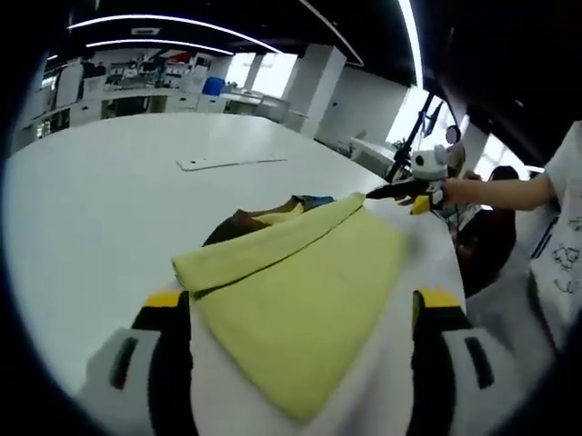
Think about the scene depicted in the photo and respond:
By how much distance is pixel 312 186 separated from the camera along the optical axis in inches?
16.79

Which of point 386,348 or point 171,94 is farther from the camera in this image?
point 171,94

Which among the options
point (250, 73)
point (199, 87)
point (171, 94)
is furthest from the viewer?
point (250, 73)

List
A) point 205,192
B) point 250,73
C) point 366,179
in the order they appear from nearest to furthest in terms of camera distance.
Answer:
point 205,192
point 366,179
point 250,73

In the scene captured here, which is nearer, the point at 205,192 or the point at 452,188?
the point at 205,192

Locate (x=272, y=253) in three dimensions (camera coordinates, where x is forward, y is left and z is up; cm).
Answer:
(21.2, 3.0, -4.7)

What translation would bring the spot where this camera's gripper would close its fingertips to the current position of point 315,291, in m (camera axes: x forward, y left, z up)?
(0.067, -0.020, -0.033)

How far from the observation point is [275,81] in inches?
196.80

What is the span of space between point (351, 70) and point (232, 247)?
19.680 ft

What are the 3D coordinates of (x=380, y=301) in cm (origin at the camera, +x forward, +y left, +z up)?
(20.6, -10.2, -11.1)

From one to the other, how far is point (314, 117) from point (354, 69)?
2131 millimetres

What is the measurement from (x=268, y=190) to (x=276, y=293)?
0.696 ft

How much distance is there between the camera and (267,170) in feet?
1.385

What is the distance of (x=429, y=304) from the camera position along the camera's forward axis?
2.91 inches

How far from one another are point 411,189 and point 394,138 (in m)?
4.807

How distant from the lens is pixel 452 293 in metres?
0.264

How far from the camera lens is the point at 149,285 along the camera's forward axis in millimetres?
125

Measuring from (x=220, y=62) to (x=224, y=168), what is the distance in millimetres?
8341

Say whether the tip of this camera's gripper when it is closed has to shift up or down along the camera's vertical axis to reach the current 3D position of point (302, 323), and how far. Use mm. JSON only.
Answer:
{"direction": "down", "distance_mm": 51}

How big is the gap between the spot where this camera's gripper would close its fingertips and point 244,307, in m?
0.060

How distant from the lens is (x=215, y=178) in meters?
0.316

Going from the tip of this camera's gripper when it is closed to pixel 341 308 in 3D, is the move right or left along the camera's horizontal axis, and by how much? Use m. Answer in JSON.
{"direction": "right", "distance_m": 0.048}

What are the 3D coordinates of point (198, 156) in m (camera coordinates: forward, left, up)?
(0.364, 0.218, 0.122)

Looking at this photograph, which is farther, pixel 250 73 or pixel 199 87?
pixel 250 73

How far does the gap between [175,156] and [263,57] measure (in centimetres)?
707.2

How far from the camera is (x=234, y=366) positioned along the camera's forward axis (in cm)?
10.4

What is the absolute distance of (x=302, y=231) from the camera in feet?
0.879
